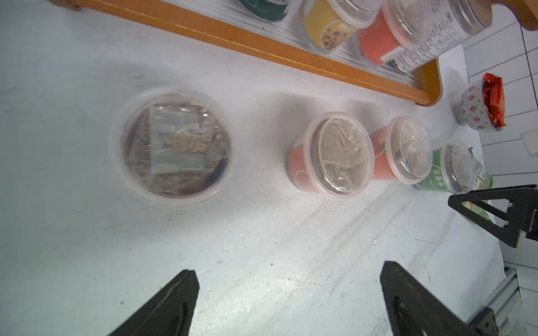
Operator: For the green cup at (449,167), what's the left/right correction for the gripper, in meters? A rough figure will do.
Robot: Right 0.25 m.
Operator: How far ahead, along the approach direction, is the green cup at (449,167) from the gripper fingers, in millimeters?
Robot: 177 mm.
